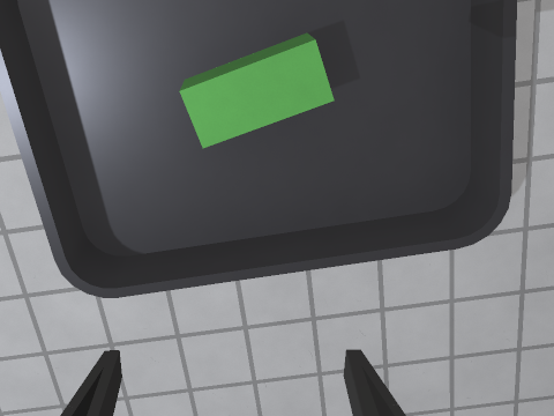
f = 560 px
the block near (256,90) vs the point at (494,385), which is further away It's the point at (494,385).
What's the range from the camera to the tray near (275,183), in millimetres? I'd say 391 millimetres.
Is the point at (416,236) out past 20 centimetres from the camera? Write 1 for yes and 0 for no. 1
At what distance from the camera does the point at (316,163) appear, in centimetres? 38.8 centimetres.
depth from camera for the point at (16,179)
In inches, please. About 14.9 inches from the camera.
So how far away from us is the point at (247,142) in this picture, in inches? Estimated at 14.9 inches.
